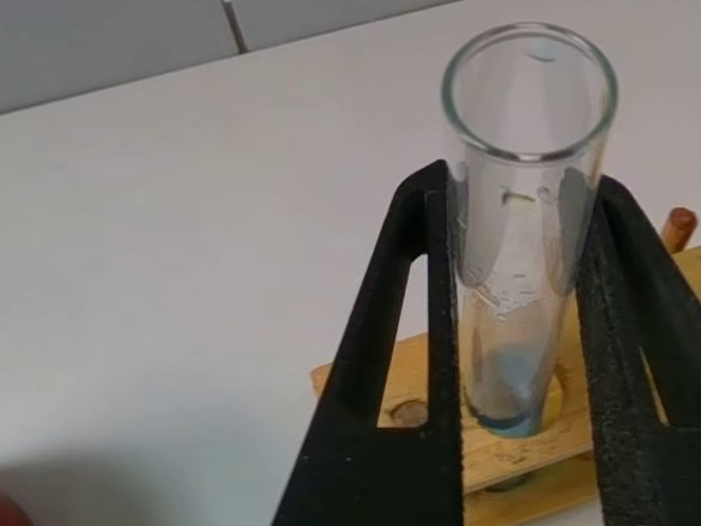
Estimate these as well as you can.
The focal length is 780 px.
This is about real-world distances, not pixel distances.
Next, the distance between the spot at x=694, y=108 and the spot at x=696, y=517. A rough figure will do.
Answer: About 0.28 metres, straight-line.
dist the spot at x=32, y=502 to the spot at x=678, y=86? A rough figure will do.
Answer: About 0.29 metres.
Depth of the spot at x=678, y=86 from the viewer? A rough figure will do.
Answer: Approximately 0.31 metres.
what is distance of the spot at x=696, y=517 to the camera
A rough figure will do.
Answer: It's 0.07 metres away.
